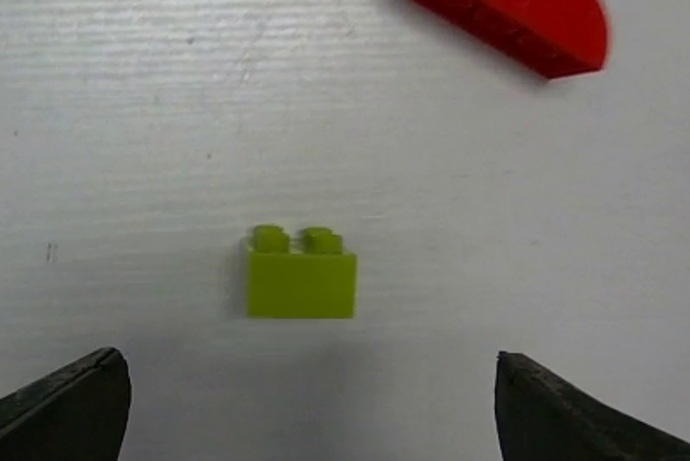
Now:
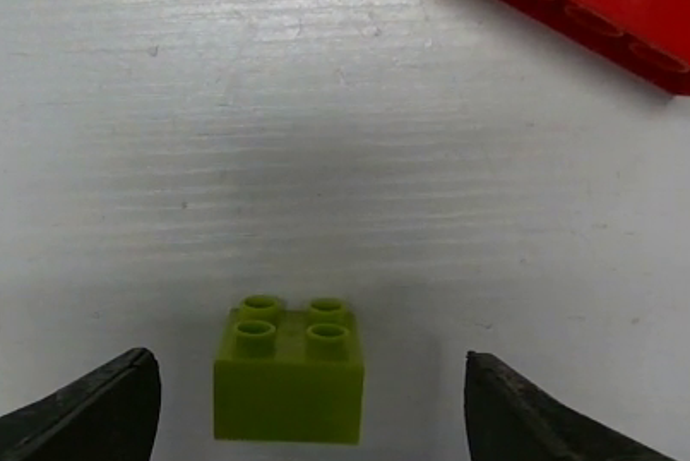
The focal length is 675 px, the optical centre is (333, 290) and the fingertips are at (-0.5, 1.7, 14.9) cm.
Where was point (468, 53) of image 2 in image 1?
[411, 48]
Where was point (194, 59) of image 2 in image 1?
[219, 47]
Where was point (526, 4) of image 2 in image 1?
[449, 12]
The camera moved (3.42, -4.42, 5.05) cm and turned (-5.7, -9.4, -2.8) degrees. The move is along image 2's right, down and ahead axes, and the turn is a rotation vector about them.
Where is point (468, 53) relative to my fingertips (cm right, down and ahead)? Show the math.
Same point in image 1: (411, 48)
Lens distortion: small
With the camera's turn undone = (411, 48) rotated by (5.7, 9.4, 2.8) degrees = (547, -34)
Disparity in y = -34 - 53 = -87 px
Pixels from centre = -34 - 290 = -324 px
Depth = (focal length × move down - pixels from centre × move ahead) / disparity = (675 × (-4.42) - (-324) × 5.05) / (-87) = (-2983.5 - (-1636.2)) / (-87) = -1347.3 / (-87) = 15.5 cm
Right of the camera = (x - centre x) × depth / focal length = (468 - 333) × 15.5 / 675 = 3.1 cm
Down from the camera = (y - centre y) × depth / focal length = (53 - 290) × 15.5 / 675 = -5.4 cm
Offset = (right, down, depth) - fingertips = (3.1, -5.4, 15.5) - (-0.5, 1.7, 14.9) = (3.6, -7.1, 0.6) cm
Would closing now pinch that exact spot? no
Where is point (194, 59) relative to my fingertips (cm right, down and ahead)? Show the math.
Same point in image 1: (219, 47)
Lens distortion: small
With the camera's turn undone = (219, 47) rotated by (5.7, 9.4, 2.8) degrees = (342, -31)
Disparity in x = 342 - 194 = 148 px
Pixels from centre = 342 - 333 = 9 px
Depth = (focal length × move right - pixels from centre × move ahead) / disparity = (675 × 3.42 - 9 × 5.05) / 148 = (2308.5 - 45.45) / 148 = 2263.05 / 148 = 15.3 cm
Right of the camera = (x - centre x) × depth / focal length = (194 - 333) × 15.3 / 675 = -3.2 cm
Down from the camera = (y - centre y) × depth / focal length = (59 - 290) × 15.3 / 675 = -5.2 cm
Offset = (right, down, depth) - fingertips = (-3.2, -5.2, 15.3) - (-0.5, 1.7, 14.9) = (-2.7, -6.9, 0.4) cm
Would closing now pinch that exact spot? no
